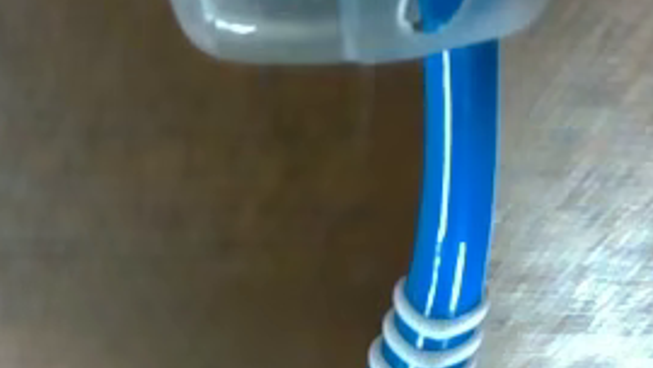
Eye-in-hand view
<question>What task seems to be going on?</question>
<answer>Possibly handling a long, glossy object</answer>
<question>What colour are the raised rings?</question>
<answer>The raised rings are white.</answer>
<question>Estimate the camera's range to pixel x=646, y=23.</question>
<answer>6.1 cm</answer>
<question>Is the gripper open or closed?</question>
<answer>It isn't clear from this view whether the gripper is open or closed.</answer>
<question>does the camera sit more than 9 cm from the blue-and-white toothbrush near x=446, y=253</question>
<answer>no</answer>
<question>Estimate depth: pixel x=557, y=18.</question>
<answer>6.2 cm</answer>
